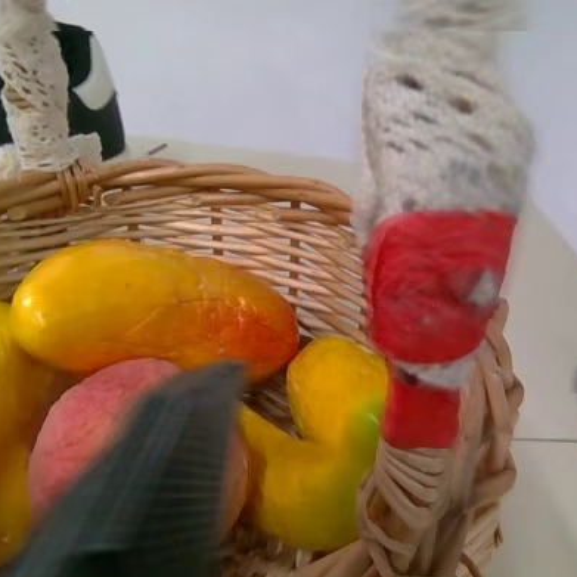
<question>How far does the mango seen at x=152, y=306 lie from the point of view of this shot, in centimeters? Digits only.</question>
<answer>19.0</answer>
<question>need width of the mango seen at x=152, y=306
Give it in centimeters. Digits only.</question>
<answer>3.9</answer>
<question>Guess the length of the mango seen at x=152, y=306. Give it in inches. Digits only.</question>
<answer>3.8</answer>
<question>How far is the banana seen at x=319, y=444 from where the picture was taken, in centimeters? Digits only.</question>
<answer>19.0</answer>
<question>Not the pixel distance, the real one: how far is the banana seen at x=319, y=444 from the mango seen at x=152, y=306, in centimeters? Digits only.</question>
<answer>7.1</answer>
